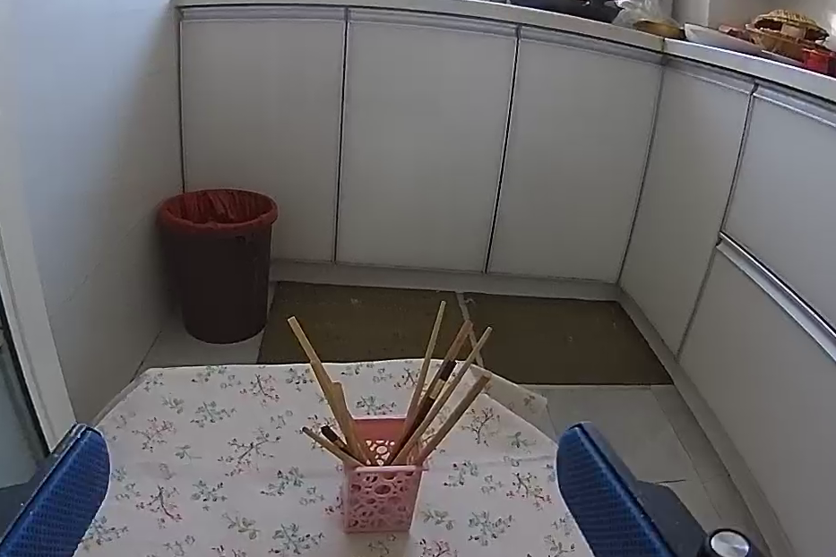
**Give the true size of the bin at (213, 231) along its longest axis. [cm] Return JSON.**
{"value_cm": 36.8}

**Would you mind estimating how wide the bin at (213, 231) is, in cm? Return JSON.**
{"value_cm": 23.1}

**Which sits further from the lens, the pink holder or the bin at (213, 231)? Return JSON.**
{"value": "bin"}

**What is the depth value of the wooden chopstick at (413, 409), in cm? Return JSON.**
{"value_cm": 52.7}

